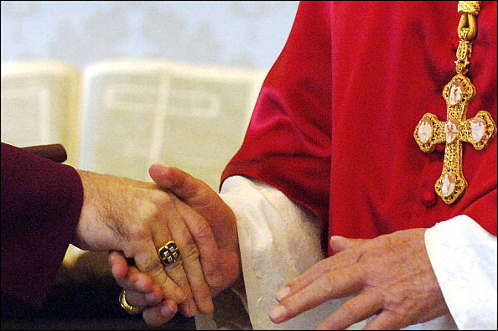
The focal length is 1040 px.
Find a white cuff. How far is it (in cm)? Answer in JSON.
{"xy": [465, 271], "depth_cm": 107.7}
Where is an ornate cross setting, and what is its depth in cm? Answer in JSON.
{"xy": [455, 135], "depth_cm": 120.8}
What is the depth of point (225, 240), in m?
1.351
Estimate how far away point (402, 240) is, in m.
1.135
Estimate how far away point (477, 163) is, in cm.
119.3
